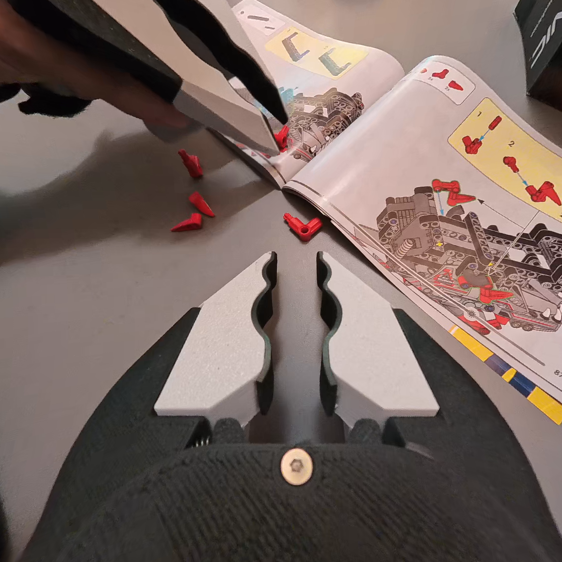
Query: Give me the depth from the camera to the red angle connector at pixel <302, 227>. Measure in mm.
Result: 166 millimeters
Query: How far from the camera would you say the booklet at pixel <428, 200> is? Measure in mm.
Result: 153 millimeters
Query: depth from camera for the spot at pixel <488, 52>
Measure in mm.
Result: 189 millimeters
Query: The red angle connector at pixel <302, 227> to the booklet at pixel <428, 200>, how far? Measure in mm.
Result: 76 millimeters
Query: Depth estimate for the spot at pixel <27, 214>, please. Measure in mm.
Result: 225 millimeters
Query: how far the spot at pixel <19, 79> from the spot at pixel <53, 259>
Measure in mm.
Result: 109 millimeters
